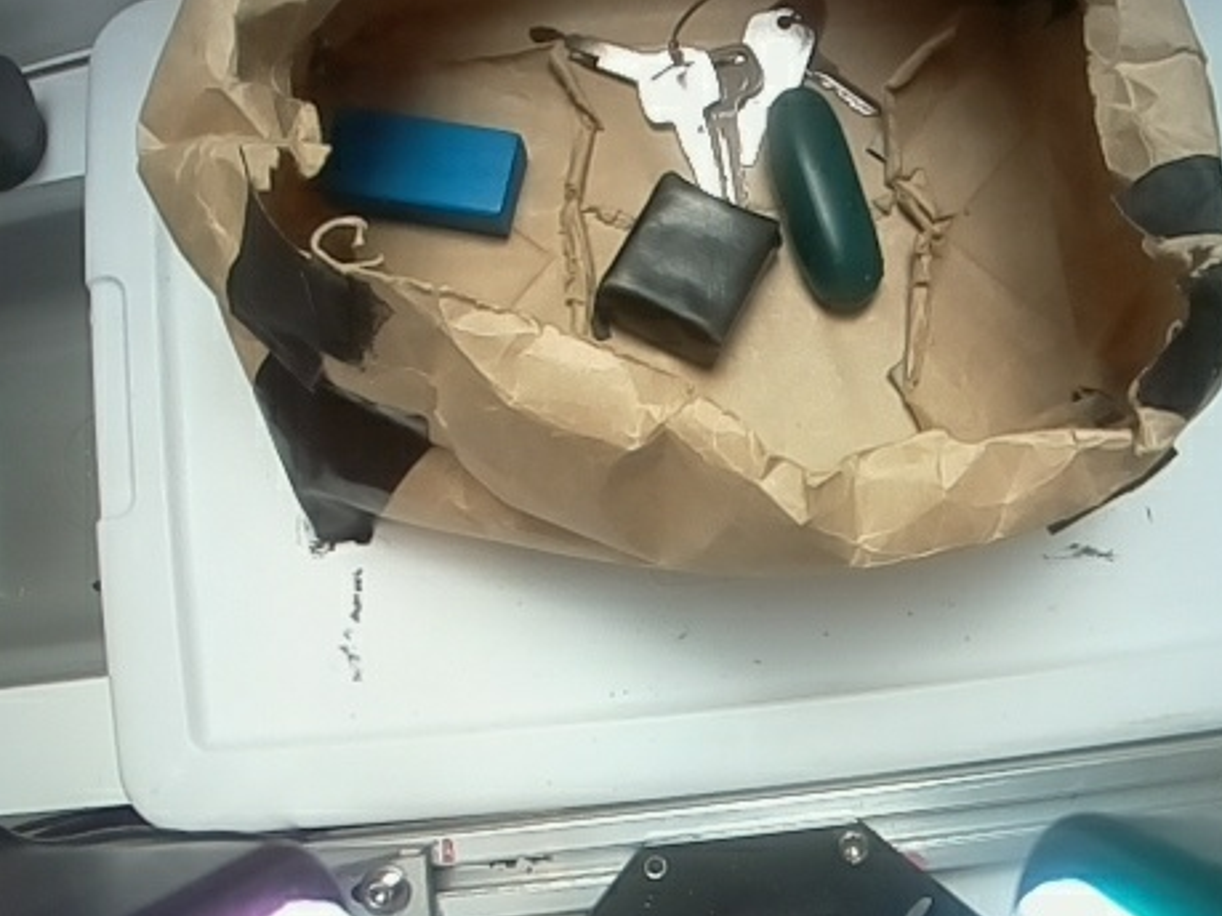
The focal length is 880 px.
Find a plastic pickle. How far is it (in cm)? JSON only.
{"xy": [823, 195], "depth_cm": 27.1}
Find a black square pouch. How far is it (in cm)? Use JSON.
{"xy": [690, 262], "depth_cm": 27.2}
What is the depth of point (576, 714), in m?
0.283
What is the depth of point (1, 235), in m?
0.310
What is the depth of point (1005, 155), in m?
0.285
